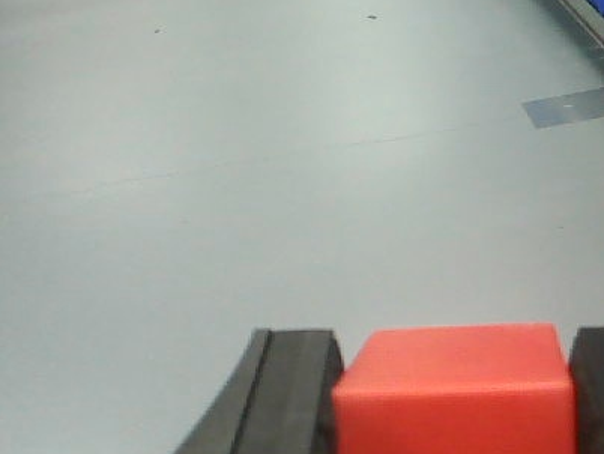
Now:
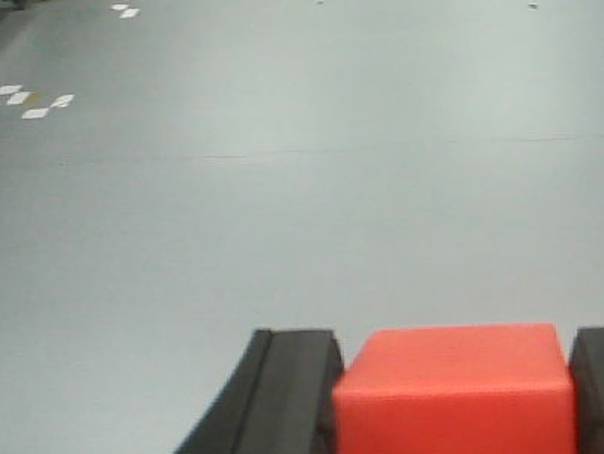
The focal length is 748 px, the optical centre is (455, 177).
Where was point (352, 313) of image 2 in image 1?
[223, 318]
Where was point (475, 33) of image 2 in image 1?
[320, 45]
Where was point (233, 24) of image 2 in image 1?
[69, 57]
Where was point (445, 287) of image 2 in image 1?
[313, 281]
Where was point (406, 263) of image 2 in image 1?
[273, 265]
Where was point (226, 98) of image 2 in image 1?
[69, 130]
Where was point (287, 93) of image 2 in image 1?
[134, 120]
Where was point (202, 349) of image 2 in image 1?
[70, 375]
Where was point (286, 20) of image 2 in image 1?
[125, 48]
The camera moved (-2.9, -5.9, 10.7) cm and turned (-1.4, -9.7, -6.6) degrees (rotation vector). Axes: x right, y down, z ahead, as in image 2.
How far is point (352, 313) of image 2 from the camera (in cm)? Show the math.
In image 1: (223, 318)
Lens distortion: small
Corrected for the turn = (223, 318) rotated by (1.4, 9.7, 6.6) degrees = (344, 275)
Shift in y = 275 - 313 = -38 px
Pixels from centre = 275 - 177 = 98 px
Depth = (focal length · move down - pixels from centre · move ahead) / shift = (748 · (-5.9) - 98 · 10.7) / (-38) = (-4413.2 - 1048.6) / (-38) = -5461.8 / (-38) = 143.7 cm
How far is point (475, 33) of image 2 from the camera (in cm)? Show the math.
In image 1: (320, 45)
Lens distortion: small
Corrected for the turn = (320, 45) rotated by (1.4, 9.7, 6.6) degrees = (464, 21)
Shift in y = 21 - 33 = -12 px
Pixels from centre = 21 - 177 = -156 px
Depth = (focal length · move down - pixels from centre · move ahead) / shift = (748 · (-5.9) - (-156) · 10.7) / (-12) = (-4413.2 - (-1669.2)) / (-12) = -2744 / (-12) = 228.7 cm
